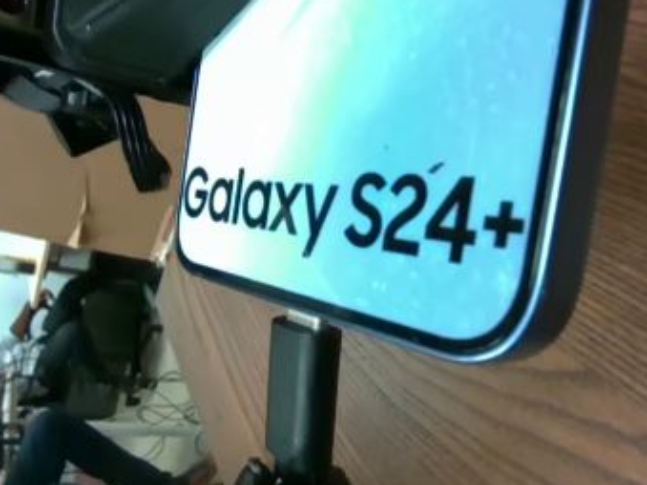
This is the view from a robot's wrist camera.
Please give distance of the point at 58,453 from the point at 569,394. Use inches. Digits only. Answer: 77.9
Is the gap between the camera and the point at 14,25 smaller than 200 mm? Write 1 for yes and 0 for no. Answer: 1
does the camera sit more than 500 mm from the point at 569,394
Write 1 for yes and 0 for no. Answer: 0
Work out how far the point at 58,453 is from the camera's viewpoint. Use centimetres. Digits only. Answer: 188.2
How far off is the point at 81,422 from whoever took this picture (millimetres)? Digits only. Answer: 1982
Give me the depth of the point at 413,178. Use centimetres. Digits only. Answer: 6.9
